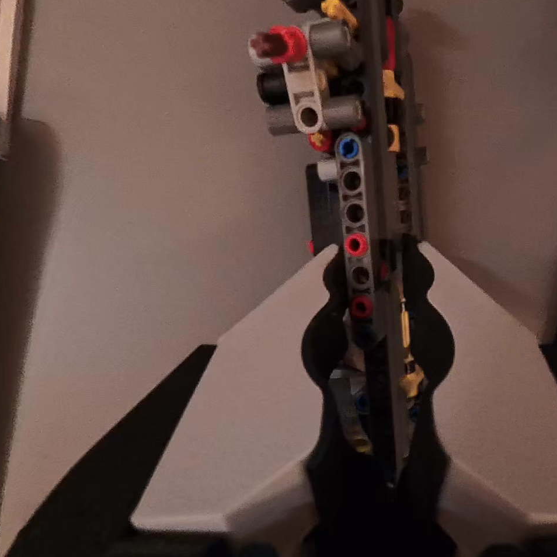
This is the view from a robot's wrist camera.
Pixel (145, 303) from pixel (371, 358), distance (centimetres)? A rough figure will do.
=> 11
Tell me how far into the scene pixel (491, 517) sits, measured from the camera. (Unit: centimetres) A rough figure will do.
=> 6
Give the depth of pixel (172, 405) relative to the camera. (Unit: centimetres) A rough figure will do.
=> 9
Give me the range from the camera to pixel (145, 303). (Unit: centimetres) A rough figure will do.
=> 20
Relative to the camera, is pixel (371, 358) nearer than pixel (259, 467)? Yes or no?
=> No
